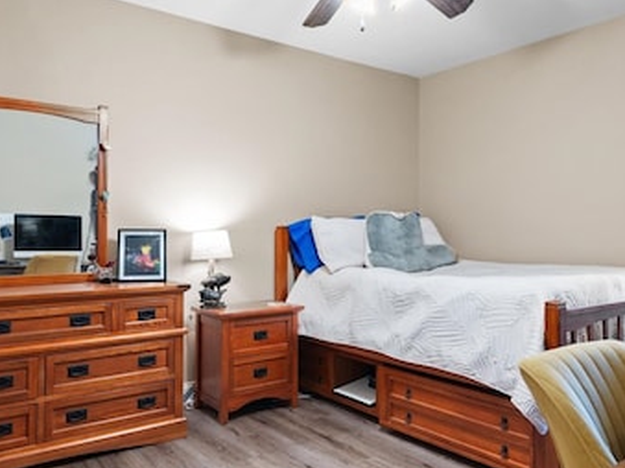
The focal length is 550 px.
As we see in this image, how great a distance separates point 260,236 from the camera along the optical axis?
3.98 m

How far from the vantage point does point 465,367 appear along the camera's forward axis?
2.55m

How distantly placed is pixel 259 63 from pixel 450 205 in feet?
6.52

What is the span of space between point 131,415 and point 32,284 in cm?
91

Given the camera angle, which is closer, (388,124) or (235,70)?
(235,70)

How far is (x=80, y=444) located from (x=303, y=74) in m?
2.91

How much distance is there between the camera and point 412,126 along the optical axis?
4.94 meters

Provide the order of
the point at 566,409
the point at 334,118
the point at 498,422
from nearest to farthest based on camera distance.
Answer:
the point at 566,409 → the point at 498,422 → the point at 334,118

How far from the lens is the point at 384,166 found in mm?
4739

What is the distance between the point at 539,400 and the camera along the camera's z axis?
1137 millimetres

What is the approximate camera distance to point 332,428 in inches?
123

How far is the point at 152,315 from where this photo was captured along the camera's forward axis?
293 cm

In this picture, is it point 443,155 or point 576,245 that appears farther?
point 443,155

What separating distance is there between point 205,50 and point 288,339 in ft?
6.56

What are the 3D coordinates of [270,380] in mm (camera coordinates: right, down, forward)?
(-260, 910, 3403)

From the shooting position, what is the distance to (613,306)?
99.6 inches

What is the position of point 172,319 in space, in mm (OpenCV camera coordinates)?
(-759, 467, 2994)

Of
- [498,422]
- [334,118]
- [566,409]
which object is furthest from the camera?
[334,118]

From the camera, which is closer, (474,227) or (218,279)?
(218,279)

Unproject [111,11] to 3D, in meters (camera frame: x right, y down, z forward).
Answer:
(-1.21, -1.34, 3.36)

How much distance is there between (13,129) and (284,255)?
1864 mm

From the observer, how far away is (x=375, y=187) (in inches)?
184

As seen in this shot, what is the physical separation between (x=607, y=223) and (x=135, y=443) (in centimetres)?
317
